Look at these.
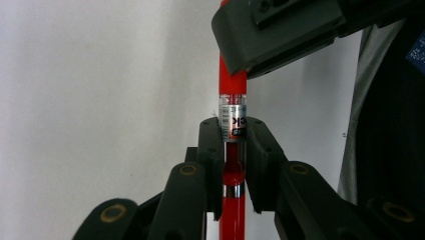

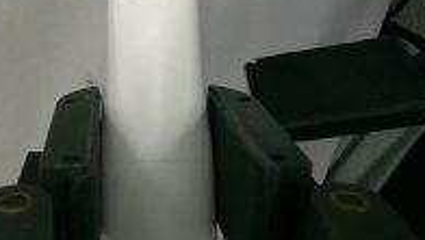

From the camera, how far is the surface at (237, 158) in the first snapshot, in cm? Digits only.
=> 9.2
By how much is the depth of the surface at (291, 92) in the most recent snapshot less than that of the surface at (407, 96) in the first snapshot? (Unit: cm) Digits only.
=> 11.4
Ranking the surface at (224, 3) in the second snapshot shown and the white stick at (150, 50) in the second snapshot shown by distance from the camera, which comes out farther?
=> surface at (224, 3) in the second snapshot shown
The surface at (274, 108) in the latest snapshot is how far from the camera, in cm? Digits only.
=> 12.3
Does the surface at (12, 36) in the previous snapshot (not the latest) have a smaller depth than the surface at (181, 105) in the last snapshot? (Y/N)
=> N.
